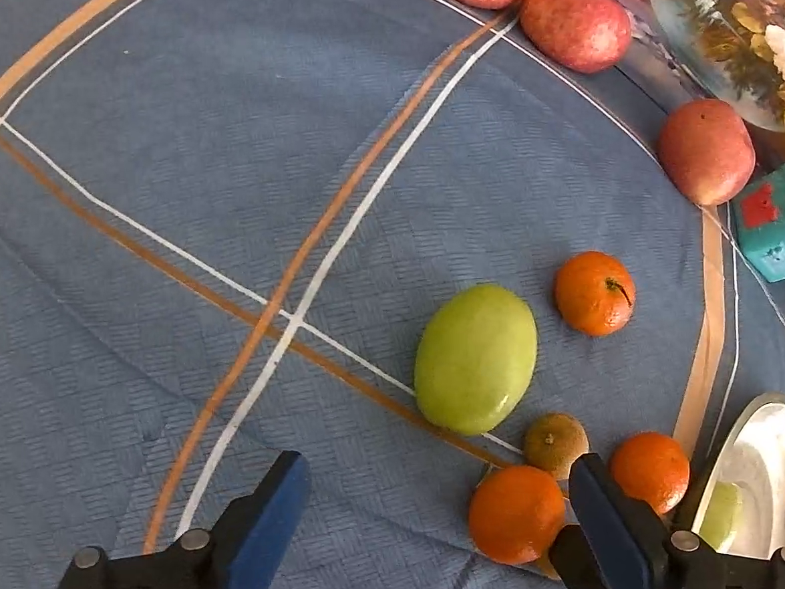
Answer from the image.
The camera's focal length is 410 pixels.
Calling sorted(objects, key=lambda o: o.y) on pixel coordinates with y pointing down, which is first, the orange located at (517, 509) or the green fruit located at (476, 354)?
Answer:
the green fruit
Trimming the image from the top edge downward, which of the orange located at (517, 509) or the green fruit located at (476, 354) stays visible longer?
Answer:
the orange
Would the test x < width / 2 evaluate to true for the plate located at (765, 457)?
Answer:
no
